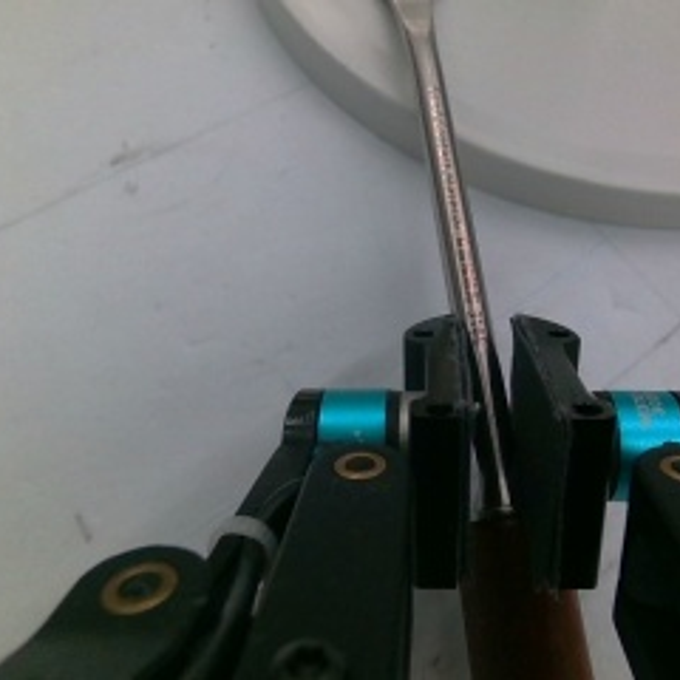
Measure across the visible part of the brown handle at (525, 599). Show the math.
Real size ≈ 1.6 cm
Edges: (463, 607), (572, 594)
Size in pixels = √((572 - 463)² + (607 - 594)²) = 110 px
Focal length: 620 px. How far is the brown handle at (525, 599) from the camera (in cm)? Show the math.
Depth = focal length × real size / size in pixels = 620 × 1.6 / 110 = 9.0 cm
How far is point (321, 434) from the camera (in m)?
0.079
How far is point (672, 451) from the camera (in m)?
0.072
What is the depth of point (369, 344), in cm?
12.6
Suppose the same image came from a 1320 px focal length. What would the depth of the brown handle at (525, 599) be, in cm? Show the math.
Depth = focal length × real size / size in pixels = 1320 × 1.6 / 110 = 19.2 cm
